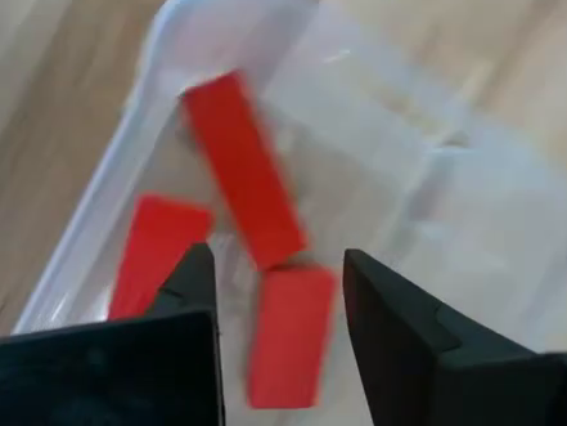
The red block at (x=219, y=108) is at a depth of 15.3 centimetres.
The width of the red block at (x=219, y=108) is 2.2 centimetres.
